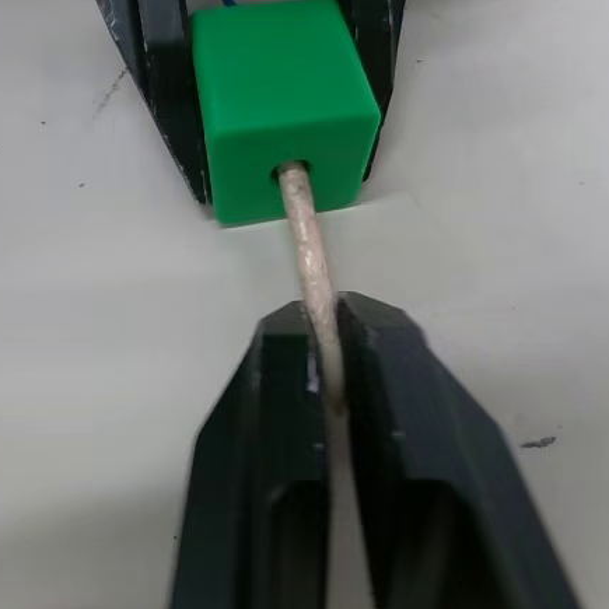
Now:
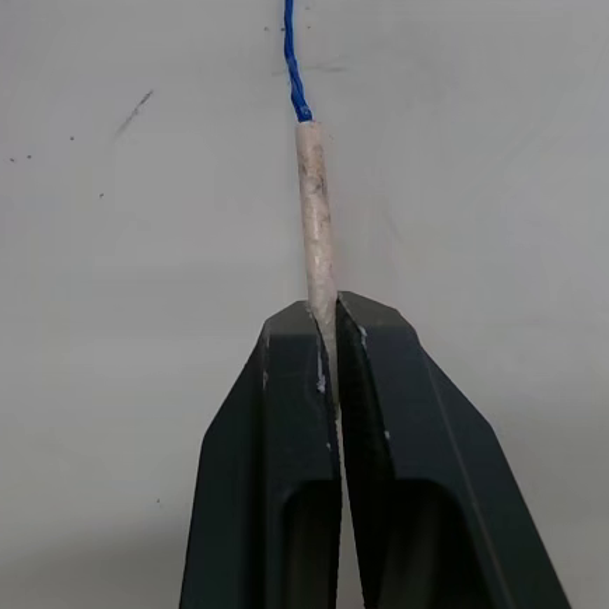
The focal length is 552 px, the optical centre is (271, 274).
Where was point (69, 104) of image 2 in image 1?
[35, 87]
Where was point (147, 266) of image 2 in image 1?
[134, 263]
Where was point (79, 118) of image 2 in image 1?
[47, 102]
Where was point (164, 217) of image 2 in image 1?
[149, 207]
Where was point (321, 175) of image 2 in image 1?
moved
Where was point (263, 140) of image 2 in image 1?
hidden
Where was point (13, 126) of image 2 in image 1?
out of view
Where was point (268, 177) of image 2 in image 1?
hidden
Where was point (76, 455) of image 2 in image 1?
[66, 482]
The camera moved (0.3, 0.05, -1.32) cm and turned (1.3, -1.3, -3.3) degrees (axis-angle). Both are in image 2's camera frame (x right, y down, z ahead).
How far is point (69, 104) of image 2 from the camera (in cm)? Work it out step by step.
Match in image 1: (35, 87)
Lens distortion: small
Corrected for the turn = (35, 87) rotated by (-1.3, 1.3, 3.3) degrees = (62, 90)
Parallax in y = 90 − 104 = -14 px
Pixels from centre = 90 − 274 = -184 px
Depth = (focal length × move down − pixels from centre × move ahead) / parallax = (552 × 0.05 − (-184) × (-1.32)) / (-14) = (27.6 − 242.88) / (-14) = -215.28 / (-14) = 15.4 cm
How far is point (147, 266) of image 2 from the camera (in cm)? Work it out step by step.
Match in image 1: (134, 263)
Lens distortion: small
Corrected for the turn = (134, 263) rotated by (-1.3, 1.3, 3.3) degrees = (148, 268)
Parallax in y = 268 − 266 = 2 px, too small to triangulate
Depth ≈ 12.6 cm
